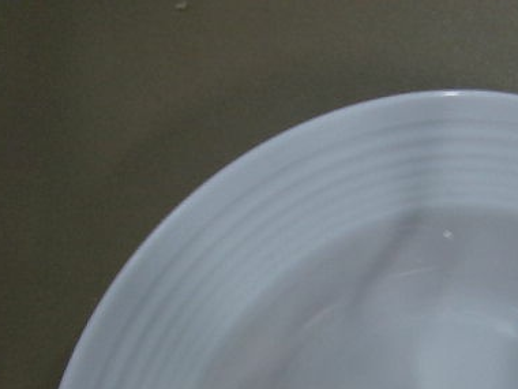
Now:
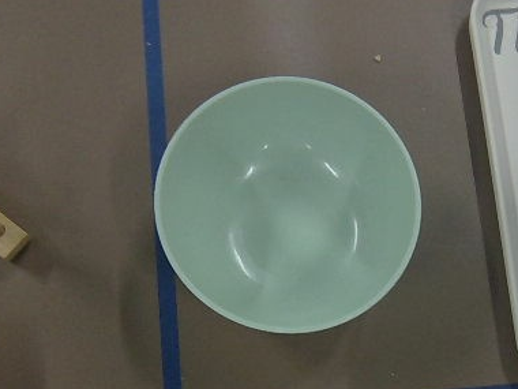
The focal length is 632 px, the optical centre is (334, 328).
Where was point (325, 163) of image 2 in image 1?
out of view
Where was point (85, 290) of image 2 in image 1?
out of view
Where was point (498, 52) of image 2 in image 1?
out of view
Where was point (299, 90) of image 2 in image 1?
out of view
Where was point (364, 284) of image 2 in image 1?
out of view
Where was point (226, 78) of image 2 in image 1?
out of view
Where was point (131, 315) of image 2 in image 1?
out of view
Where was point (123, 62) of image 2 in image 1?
out of view
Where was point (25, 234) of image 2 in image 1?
out of view
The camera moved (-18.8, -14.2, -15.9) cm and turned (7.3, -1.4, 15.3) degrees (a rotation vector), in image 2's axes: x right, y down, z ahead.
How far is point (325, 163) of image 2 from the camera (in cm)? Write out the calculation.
In image 1: out of view, so can't triangulate
Depth ≈ 35.9 cm
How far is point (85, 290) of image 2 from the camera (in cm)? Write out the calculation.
In image 1: out of view, so can't triangulate
Depth ≈ 36.4 cm
